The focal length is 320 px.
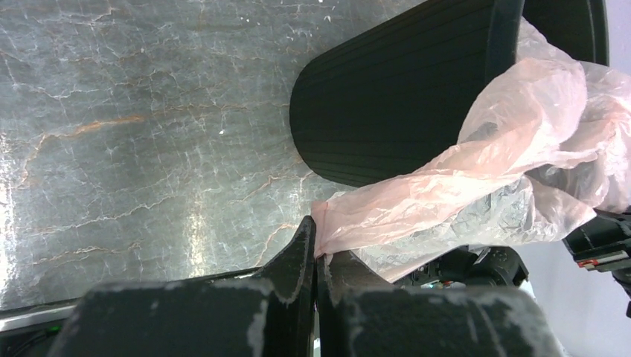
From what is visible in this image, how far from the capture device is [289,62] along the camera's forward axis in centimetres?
40.4

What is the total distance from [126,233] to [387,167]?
10.04 inches

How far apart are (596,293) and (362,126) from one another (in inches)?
29.67

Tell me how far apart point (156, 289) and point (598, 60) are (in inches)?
16.79

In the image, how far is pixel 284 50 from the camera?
39.7cm

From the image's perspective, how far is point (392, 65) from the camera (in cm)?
26.9

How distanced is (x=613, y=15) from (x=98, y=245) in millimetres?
999

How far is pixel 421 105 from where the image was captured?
9.45 inches

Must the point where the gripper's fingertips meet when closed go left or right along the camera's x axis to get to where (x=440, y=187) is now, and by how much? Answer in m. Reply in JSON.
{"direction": "right", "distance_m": 0.049}

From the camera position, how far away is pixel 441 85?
224mm

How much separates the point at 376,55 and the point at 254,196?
210 millimetres

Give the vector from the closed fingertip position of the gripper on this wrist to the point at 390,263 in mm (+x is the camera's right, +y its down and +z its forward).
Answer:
(33, 20, -4)

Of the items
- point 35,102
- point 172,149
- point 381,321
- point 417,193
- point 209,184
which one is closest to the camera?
point 381,321

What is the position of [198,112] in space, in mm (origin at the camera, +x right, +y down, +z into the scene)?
(-129, -71, 339)

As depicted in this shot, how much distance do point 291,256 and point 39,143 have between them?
0.284 metres

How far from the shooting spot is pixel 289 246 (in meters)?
0.100

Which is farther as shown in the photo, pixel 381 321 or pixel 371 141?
pixel 371 141

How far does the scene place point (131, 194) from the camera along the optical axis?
30.6 cm

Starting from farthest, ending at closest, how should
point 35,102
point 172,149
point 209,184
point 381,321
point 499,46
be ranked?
point 209,184 > point 172,149 > point 35,102 > point 499,46 > point 381,321

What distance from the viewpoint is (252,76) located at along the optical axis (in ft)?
1.225

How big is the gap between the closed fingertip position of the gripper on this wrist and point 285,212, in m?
0.272

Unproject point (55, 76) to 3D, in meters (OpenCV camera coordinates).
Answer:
(-0.221, -0.085, 0.265)

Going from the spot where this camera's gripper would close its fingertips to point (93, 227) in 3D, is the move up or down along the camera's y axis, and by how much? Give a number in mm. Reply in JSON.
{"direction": "down", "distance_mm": 25}

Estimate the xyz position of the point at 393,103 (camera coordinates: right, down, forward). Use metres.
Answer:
(0.060, -0.063, 0.266)

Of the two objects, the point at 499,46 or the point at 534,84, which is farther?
the point at 499,46

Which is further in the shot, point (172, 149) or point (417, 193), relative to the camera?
point (172, 149)

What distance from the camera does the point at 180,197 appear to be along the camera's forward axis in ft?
1.097
